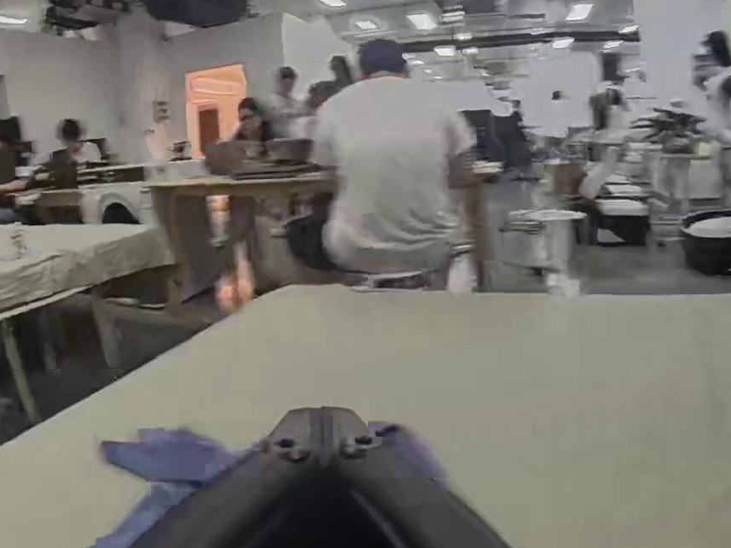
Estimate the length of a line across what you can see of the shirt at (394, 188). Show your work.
Real span ≈ 64.8 cm
Endpoints: (394, 77), (394, 271)
Span in pixels = 271 − 77 = 194 px
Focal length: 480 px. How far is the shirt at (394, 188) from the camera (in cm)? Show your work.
Distance = focal length × real span / span in pixels = 480 × 64.8 / 194 = 160.3 cm
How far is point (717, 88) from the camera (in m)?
2.266
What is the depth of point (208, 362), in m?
0.904
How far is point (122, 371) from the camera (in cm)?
183.0
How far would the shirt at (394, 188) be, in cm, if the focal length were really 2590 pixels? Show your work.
Distance = focal length × real span / span in pixels = 2590 × 64.8 / 194 = 865.1 cm
